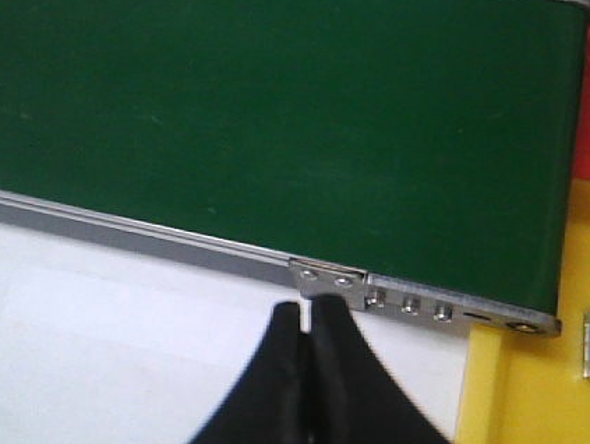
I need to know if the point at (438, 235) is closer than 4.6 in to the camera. No.
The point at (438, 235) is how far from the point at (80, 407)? The real-world distance between the point at (80, 407) and the point at (438, 235) is approximately 7.9 in.
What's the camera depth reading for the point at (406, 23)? The depth of the point at (406, 23) is 12.6 in.
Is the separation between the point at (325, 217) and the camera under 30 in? Yes.
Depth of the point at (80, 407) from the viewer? The point at (80, 407) appears at a camera distance of 14.0 in.
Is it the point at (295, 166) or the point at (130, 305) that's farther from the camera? Between the point at (295, 166) and the point at (130, 305), the one lying at greater depth is the point at (130, 305).
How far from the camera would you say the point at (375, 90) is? The distance from the camera to the point at (375, 90) is 12.3 in.
